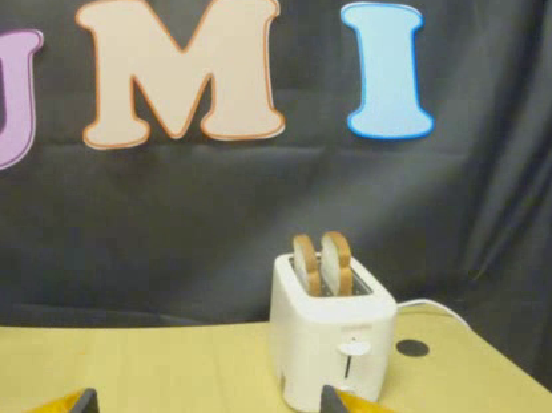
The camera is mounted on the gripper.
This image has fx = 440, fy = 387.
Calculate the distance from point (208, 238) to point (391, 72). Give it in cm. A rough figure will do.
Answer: Roughly 51 centimetres.
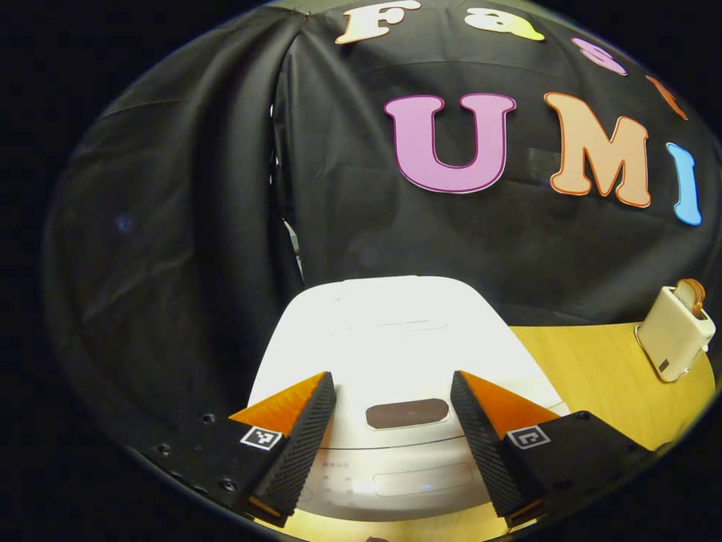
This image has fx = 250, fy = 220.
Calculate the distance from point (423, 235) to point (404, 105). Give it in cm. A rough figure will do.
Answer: Roughly 37 centimetres.
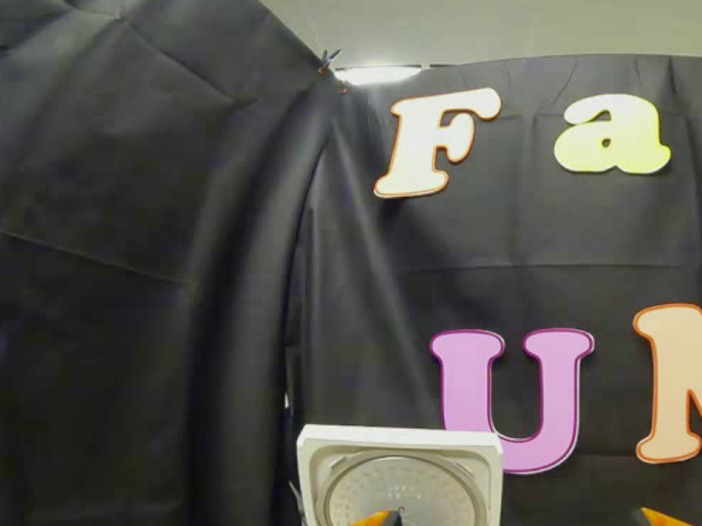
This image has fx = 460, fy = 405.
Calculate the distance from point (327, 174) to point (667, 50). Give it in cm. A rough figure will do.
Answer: Roughly 167 centimetres.
